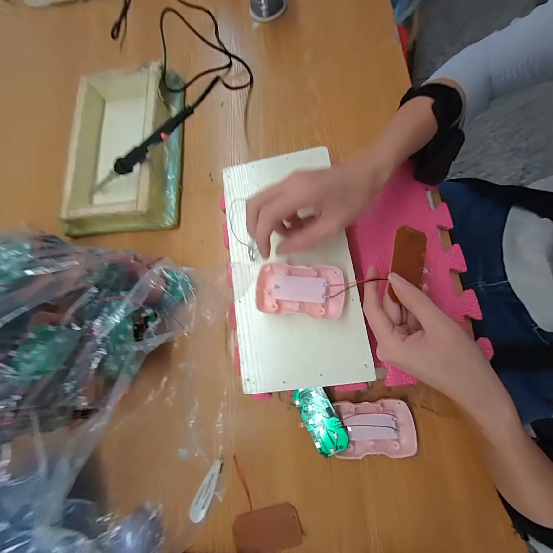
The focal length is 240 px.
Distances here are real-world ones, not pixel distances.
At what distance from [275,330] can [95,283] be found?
0.212 meters

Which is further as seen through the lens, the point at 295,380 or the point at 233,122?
the point at 233,122

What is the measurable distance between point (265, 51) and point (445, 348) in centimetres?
50.7

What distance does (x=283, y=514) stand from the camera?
26.3 cm

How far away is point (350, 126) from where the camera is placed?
1.145 ft

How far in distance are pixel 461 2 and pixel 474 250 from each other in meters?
1.859

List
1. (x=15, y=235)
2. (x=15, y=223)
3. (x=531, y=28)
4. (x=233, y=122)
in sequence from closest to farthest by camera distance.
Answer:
(x=531, y=28), (x=15, y=235), (x=233, y=122), (x=15, y=223)

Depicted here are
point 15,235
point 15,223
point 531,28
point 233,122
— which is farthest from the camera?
point 15,223

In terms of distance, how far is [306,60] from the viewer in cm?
39.7

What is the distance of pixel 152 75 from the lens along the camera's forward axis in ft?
1.185

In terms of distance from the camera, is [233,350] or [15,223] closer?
[233,350]

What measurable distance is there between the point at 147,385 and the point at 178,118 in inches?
13.04

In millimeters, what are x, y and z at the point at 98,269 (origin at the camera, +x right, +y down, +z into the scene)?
(-206, -9, 272)

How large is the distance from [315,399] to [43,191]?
2.685 ft

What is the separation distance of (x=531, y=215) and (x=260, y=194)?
37.2cm

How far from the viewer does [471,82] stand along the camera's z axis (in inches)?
10.06

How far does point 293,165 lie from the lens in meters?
0.291

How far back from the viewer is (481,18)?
51.61 inches

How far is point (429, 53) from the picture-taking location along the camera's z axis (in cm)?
130.0

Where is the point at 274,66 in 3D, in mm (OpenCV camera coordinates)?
(-3, -353, 395)

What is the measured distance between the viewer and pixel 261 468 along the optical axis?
301 millimetres

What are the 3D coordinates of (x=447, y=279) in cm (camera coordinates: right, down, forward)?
(20.6, 0.4, 28.3)
